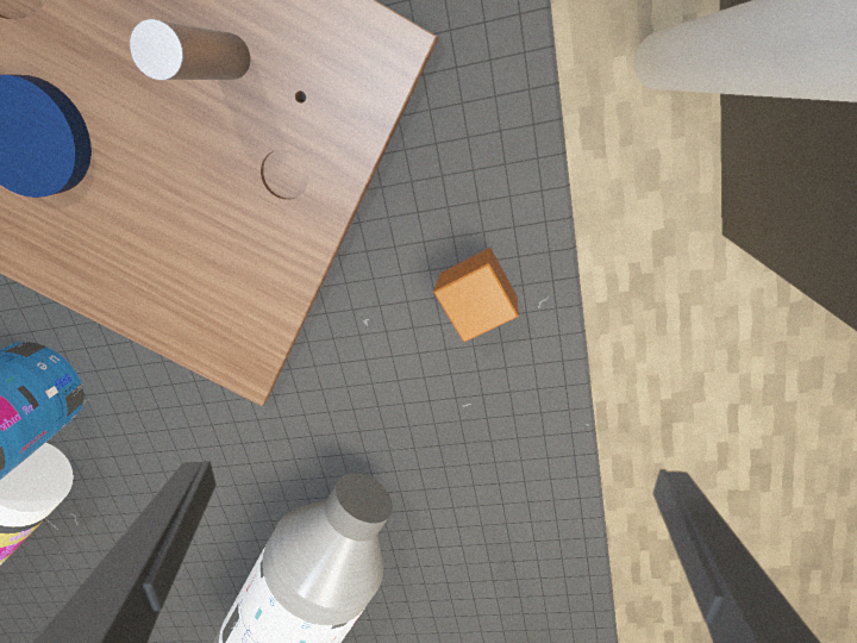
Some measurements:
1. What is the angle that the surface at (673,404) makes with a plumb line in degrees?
90°.
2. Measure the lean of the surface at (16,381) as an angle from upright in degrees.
2°.
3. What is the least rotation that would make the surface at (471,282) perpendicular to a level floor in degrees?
89°.
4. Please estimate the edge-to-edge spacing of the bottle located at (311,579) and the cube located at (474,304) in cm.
9 cm.
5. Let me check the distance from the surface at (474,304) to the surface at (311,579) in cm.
15 cm.
